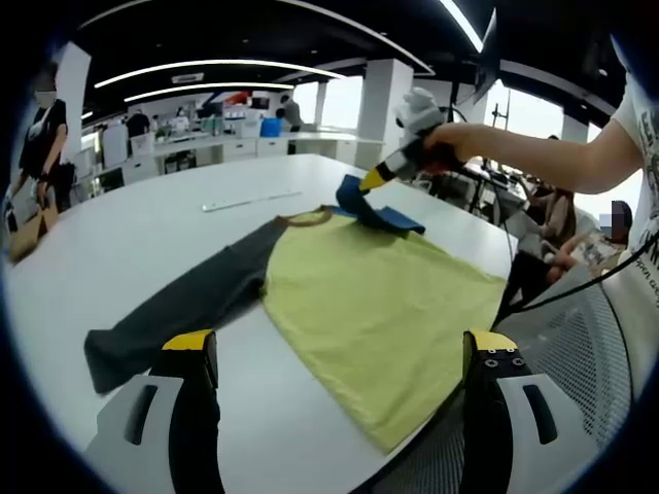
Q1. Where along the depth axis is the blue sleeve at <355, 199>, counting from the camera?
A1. Roughly 37.5 centimetres from the viewpoint.

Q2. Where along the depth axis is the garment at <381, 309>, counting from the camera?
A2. Roughly 27.1 centimetres from the viewpoint.

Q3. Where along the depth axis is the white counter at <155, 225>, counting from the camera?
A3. Roughly 39.4 centimetres from the viewpoint.

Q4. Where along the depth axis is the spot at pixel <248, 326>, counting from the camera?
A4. Roughly 22.5 centimetres from the viewpoint.

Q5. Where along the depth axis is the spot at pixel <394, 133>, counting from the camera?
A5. Roughly 390.2 centimetres from the viewpoint.

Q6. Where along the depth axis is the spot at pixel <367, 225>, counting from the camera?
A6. Roughly 46.7 centimetres from the viewpoint.

